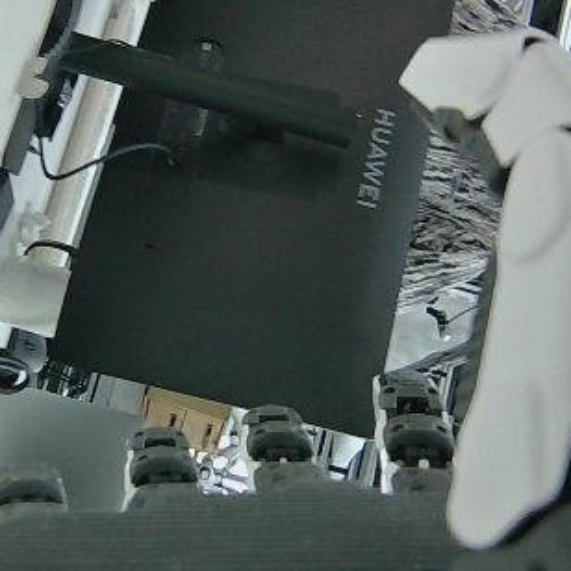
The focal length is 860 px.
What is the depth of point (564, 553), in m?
0.09
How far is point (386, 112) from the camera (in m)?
0.86
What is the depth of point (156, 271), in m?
0.83
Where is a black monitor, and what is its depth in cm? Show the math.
Location: (238, 273)
Edges: (115, 123), (414, 195)
Apparent size = √((414 - 115)² + (195 - 123)²) = 308 px
True size ≈ 31.1 cm
Depth = focal length × true size / apparent size = 860 × 31.1 / 308 = 86.8 cm
